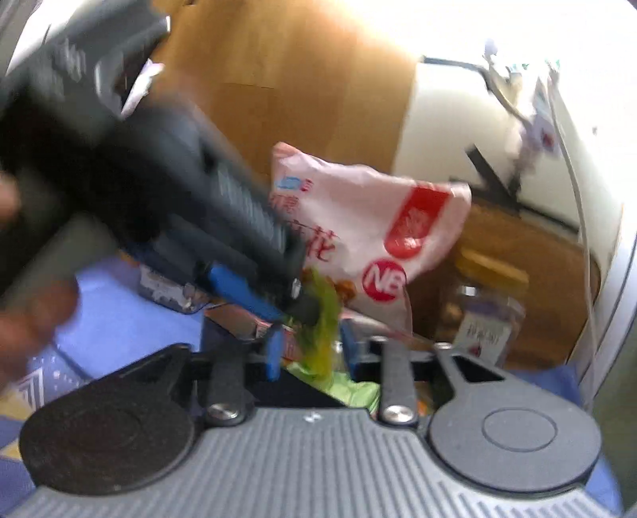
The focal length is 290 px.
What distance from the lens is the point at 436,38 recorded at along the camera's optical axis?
30.3cm

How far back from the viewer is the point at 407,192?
0.953 feet

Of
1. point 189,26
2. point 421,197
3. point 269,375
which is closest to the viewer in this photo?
point 269,375

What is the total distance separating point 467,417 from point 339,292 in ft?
0.753

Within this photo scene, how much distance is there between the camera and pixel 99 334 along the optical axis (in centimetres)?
22.0

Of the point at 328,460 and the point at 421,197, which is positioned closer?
the point at 328,460

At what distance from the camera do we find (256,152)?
373 millimetres

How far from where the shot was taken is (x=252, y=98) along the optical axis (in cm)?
36.1

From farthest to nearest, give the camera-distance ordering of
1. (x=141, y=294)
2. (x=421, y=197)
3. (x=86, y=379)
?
1. (x=141, y=294)
2. (x=421, y=197)
3. (x=86, y=379)

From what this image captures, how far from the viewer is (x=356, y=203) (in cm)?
29.9

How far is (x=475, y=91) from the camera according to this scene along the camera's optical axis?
1.004ft

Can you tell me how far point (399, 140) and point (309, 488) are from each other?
368mm

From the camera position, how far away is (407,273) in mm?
269

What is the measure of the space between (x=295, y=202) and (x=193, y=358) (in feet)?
0.810

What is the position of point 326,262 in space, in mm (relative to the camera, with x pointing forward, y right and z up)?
(288, 17, -8)

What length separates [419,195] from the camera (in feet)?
0.946

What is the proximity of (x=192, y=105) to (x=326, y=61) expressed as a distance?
0.677 feet

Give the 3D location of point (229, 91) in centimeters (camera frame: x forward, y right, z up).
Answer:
(36.6, -11.3, 23.2)

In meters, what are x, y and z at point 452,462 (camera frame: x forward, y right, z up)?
(0.038, 0.025, -0.037)

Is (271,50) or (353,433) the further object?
(271,50)

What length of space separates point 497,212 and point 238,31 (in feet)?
1.460

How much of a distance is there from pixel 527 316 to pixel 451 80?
335 millimetres

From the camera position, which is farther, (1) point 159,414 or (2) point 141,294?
(2) point 141,294
